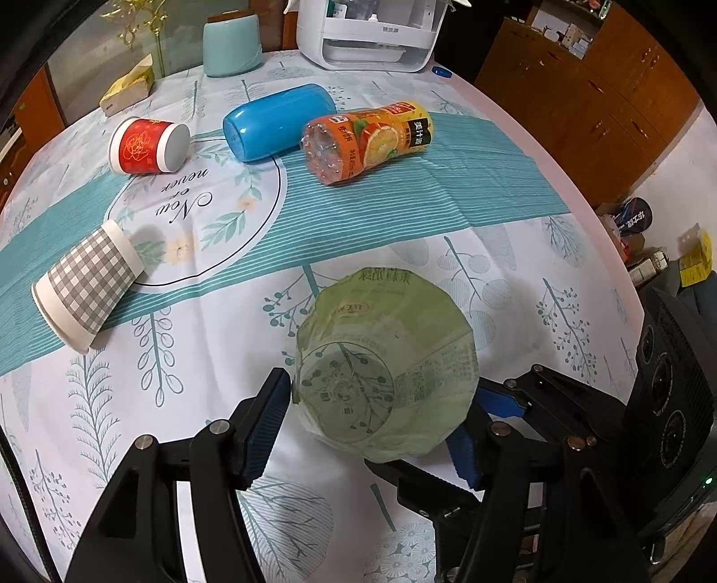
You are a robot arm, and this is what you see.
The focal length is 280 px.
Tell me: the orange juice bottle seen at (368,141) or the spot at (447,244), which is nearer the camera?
The orange juice bottle seen at (368,141)

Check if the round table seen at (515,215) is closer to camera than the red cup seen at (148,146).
No

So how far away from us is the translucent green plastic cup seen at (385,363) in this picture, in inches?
Approx. 3.0 in

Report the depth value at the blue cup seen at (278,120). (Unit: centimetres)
Approx. 20.6 cm

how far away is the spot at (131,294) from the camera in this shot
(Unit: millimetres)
Approx. 167 mm

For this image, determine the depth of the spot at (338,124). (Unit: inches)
Approx. 7.4 in

